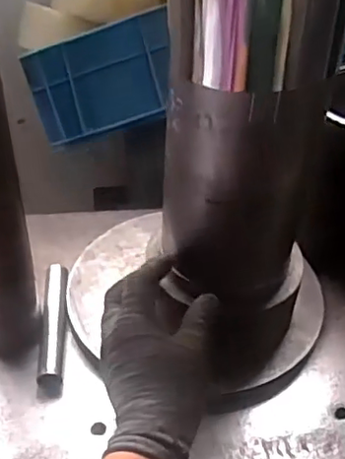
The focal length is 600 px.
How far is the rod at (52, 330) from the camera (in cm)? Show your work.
Endpoints: (59, 263), (48, 396)
Physical size ≈ 13.7 cm
Size in the image = √((59 - 48)² + (396 - 263)²) = 133 px
Depth = focal length · physical size / size in the image = 600 · 13.7 / 133 = 61.8 cm
